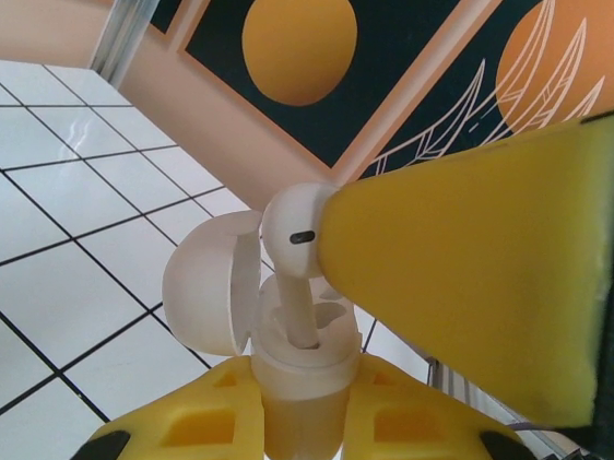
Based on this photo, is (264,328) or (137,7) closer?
(264,328)

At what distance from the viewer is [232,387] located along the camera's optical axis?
7.4 cm

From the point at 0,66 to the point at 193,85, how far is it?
0.878 ft

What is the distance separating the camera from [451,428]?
0.206 feet

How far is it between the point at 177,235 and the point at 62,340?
198mm

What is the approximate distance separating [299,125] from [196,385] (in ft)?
2.040

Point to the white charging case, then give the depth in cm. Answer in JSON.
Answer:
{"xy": [295, 369], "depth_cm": 7.3}

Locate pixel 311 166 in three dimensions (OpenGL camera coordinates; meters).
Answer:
(0.007, 0.099, -0.678)

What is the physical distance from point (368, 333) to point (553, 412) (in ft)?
1.832

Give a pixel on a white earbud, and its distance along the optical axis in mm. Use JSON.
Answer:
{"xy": [295, 225], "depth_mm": 67}

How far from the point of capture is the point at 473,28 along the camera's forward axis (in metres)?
0.565

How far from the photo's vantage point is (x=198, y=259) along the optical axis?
0.075 meters

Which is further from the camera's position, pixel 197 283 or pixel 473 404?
pixel 473 404

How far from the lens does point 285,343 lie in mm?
76

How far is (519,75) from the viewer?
1.849ft

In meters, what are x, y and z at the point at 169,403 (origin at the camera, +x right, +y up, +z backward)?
(-0.022, -0.028, -0.068)

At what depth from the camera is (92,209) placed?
1.432ft

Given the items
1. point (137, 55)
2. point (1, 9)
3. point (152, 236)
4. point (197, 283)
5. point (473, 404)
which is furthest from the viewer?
point (137, 55)

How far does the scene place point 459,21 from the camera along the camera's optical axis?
567mm
